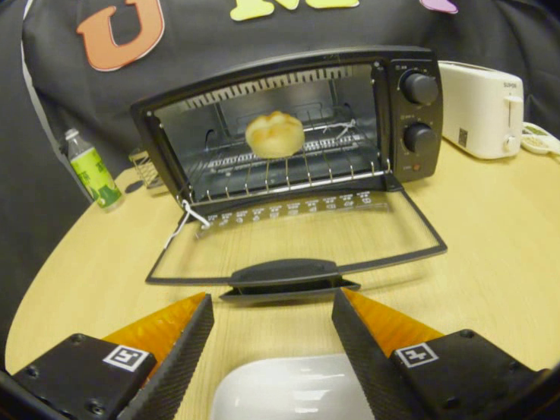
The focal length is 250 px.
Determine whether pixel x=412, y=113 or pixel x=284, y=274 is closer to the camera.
It's pixel x=284, y=274.

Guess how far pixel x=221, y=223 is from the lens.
That's 316 mm.

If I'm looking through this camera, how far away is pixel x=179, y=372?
75 mm from the camera.

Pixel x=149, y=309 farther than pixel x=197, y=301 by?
Looks like 85 mm.

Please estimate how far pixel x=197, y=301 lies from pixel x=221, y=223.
Looks like 191 mm.

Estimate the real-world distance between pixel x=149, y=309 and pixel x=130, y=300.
It's about 36 mm.

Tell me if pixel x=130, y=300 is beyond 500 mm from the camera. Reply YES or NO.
NO.

